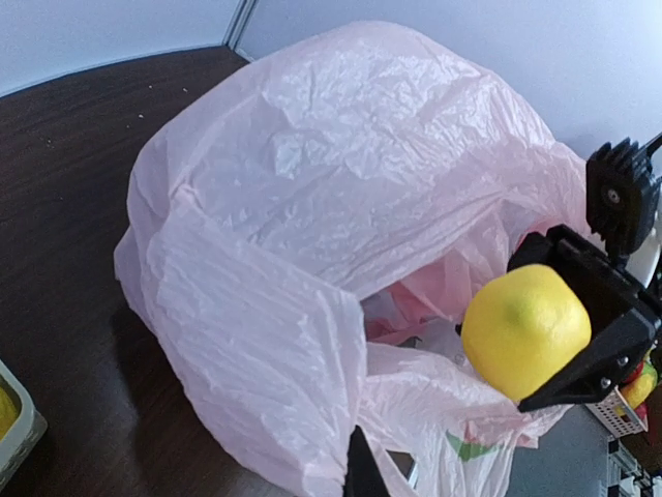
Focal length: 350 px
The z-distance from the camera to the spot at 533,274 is 14.0 centimetres.
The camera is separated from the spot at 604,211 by 13.7 centimetres.
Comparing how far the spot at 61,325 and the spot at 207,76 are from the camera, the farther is the spot at 207,76.
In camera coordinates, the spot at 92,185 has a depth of 31.0 centimetres.
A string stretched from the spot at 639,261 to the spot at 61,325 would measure 42.2 centimetres.
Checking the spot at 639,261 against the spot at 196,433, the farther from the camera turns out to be the spot at 196,433.
